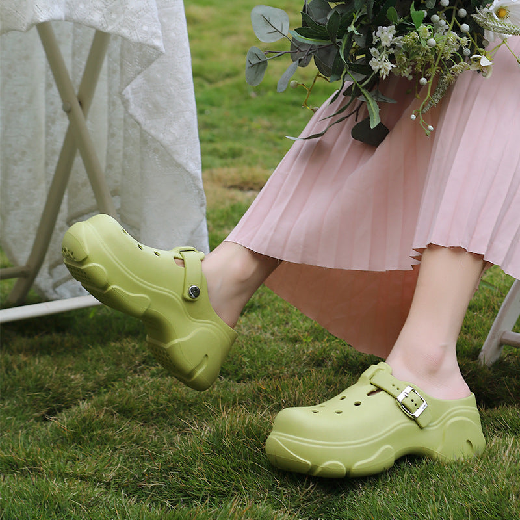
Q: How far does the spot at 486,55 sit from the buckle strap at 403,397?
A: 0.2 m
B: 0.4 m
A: B: 0.4 m
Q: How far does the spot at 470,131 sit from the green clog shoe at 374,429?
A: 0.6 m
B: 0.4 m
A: B: 0.4 m
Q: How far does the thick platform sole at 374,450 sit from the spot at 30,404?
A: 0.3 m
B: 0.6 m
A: B: 0.6 m
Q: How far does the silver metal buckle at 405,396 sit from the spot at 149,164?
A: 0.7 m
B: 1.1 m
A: A: 0.7 m
